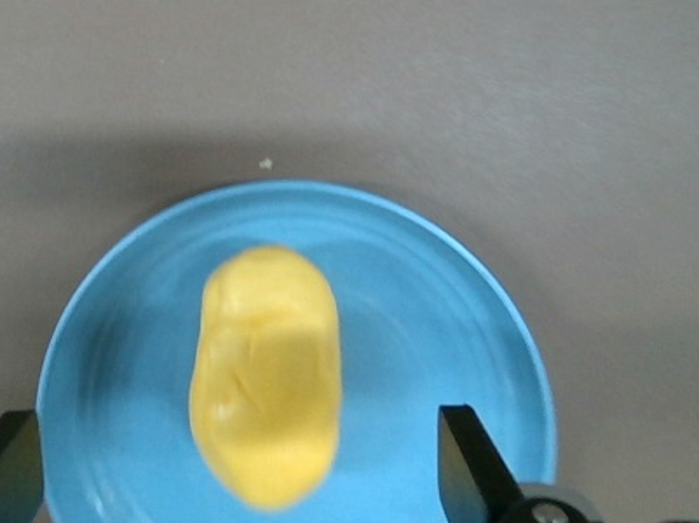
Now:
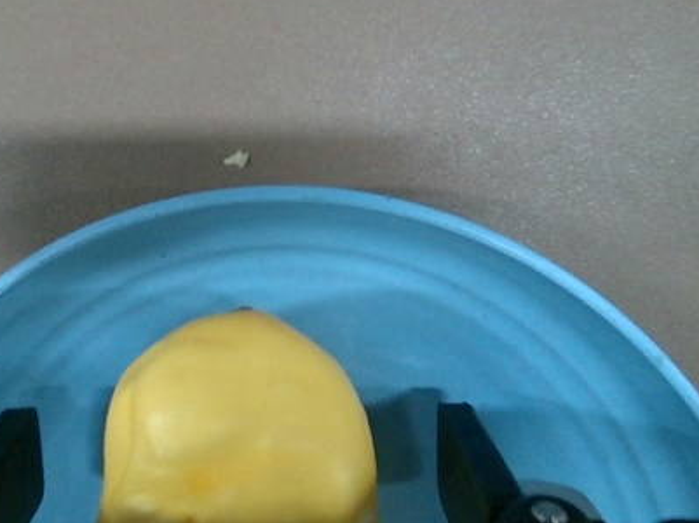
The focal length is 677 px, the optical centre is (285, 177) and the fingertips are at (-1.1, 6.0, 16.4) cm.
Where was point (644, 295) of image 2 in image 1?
[503, 256]
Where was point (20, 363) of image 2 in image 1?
[142, 277]
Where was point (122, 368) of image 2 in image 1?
[206, 275]
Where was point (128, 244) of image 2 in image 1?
[204, 212]
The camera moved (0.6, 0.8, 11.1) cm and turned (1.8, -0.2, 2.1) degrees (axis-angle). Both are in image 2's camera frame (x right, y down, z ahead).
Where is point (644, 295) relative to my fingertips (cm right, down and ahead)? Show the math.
Same point in image 1: (503, 256)
Lens distortion: small
Without the rotation = (503, 256) rotated by (-1.8, 0.2, -2.1) degrees = (510, 270)
Disparity in x = 510 − 644 = -134 px
Pixels from centre = 510 − 285 = 225 px
Depth = (focal length × move right − pixels from centre × move ahead) / disparity = (677 × 0.6 − 225 × 11.1) / (-134) = (406.2 − 2497.5) / (-134) = -2091.3 / (-134) = 15.6 cm
Right of the camera ≈ 8.4 cm
Down from the camera ≈ 2.8 cm
From the fingertips = (right, down, depth) − fingertips = (8.4, 2.8, 15.6) − (-1.1, 6.0, 16.4) = (9.5, -3.2, -0.8) cm
Would the fingertips close on that exact spot? no
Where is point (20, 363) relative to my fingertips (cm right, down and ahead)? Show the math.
Same point in image 1: (142, 277)
Lens distortion: small
Without the rotation = (142, 277) rotated by (-1.8, 0.2, -2.1) degrees = (148, 304)
Disparity in x = 148 − 20 = 128 px
Pixels from centre = 148 − 285 = -137 px
Depth = (focal length × move right − pixels from centre × move ahead) / disparity = (677 × 0.6 − (-137) × 11.1) / 128 = (406.2 − (-1520.7)) / 128 = 1926.9 / 128 = 15.1 cm
Right of the camera = (x − centre x) × depth / focal length = (20 − 285) × 15.1 / 677 = -5.9 cm
Down from the camera = (y − centre y) × depth / focal length = (363 − 177) × 15.1 / 677 = 4.1 cm
From the fingertips = (right, down, depth) − fingertips = (-5.9, 4.1, 15.1) − (-1.1, 6.0, 16.4) = (-4.8, -1.9, -1.3) cm
Would the fingertips close on that exact spot? no
